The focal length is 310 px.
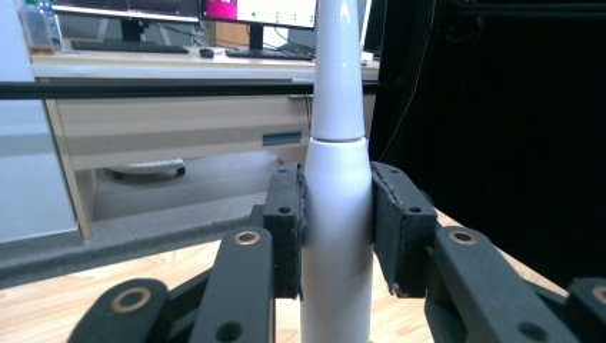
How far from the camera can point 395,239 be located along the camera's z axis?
0.080 metres

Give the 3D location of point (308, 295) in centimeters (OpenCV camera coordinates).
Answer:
(0.2, 4.2, 10.5)

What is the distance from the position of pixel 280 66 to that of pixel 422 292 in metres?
1.311

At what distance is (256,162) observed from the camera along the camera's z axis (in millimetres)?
2022

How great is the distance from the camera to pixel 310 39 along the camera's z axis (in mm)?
1797

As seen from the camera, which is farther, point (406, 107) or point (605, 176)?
point (406, 107)

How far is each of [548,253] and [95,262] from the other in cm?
163.8

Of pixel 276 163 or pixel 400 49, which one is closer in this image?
pixel 400 49

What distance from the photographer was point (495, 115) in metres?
1.178

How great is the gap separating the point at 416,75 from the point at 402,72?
0.072m

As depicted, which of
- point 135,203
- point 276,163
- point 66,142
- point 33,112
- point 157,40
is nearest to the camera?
point 33,112

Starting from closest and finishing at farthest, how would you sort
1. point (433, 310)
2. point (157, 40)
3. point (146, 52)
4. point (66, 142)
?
point (433, 310) < point (66, 142) < point (146, 52) < point (157, 40)

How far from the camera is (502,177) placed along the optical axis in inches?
46.29

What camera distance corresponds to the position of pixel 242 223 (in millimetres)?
1424

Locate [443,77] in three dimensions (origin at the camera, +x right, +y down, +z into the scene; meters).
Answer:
(0.597, -0.399, 1.313)

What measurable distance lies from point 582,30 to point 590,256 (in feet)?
2.254

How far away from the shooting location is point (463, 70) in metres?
1.287

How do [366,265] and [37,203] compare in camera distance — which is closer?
[366,265]

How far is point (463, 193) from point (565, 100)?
0.503m

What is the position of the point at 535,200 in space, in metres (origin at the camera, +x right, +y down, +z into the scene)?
(0.812, 0.102, 1.077)

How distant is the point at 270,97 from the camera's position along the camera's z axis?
1391mm

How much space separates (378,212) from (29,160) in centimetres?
133.3

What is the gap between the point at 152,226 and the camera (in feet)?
4.406
